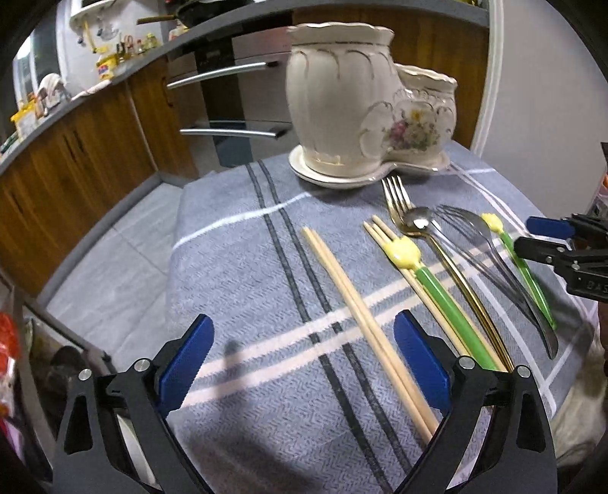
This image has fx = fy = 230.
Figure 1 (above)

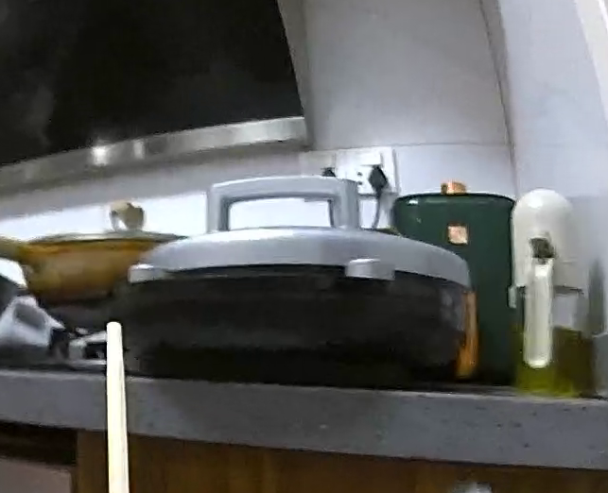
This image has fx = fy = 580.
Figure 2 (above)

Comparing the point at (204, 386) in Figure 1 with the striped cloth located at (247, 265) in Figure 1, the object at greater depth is the striped cloth located at (247, 265) in Figure 1.
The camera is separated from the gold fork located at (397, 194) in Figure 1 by 20 cm.
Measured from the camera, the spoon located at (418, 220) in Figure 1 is 18 cm away.
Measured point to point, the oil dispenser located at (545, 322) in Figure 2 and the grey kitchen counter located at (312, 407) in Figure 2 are 18 cm apart.
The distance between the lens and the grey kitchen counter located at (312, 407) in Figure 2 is 38 cm.
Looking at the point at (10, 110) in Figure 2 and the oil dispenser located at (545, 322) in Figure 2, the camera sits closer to the oil dispenser located at (545, 322) in Figure 2.
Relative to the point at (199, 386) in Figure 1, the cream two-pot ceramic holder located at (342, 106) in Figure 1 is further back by 3 cm.
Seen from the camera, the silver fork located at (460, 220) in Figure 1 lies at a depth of 19 cm.
